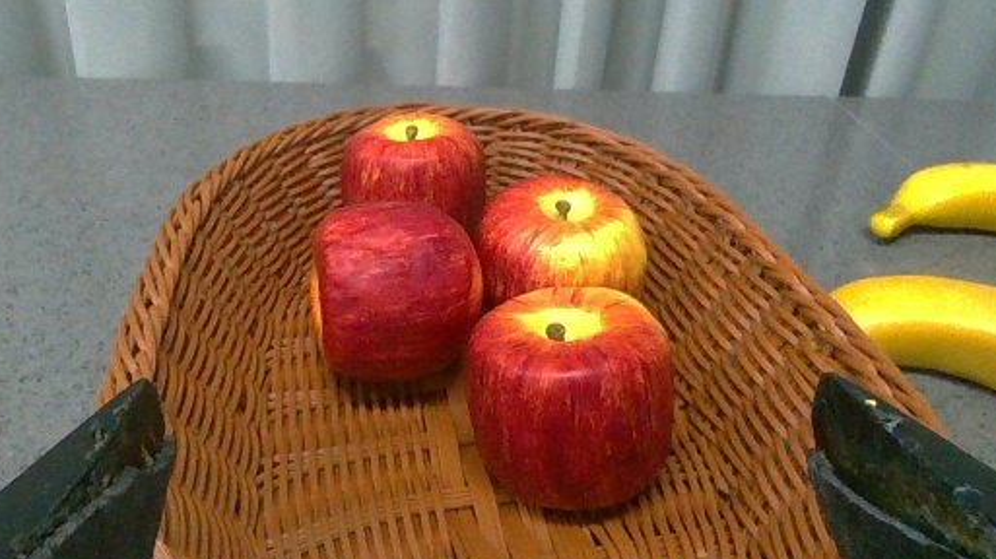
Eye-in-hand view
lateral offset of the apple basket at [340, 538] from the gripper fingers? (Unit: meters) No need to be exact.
Left: 0.03 metres

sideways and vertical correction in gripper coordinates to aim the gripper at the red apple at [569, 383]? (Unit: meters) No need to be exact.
Right: 0.04 metres / down: 0.09 metres

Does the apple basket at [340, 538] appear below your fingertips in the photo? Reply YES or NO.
YES

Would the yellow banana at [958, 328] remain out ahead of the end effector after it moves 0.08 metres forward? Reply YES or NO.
YES

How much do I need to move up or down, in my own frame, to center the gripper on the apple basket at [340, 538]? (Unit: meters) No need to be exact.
Down: 0.14 metres

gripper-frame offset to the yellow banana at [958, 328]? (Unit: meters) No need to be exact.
Right: 0.23 metres / down: 0.13 metres / forward: 0.18 metres

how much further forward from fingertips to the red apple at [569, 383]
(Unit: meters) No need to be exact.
0.10 metres

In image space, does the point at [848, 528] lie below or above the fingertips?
Below

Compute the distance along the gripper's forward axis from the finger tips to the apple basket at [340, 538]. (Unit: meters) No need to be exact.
0.09 metres

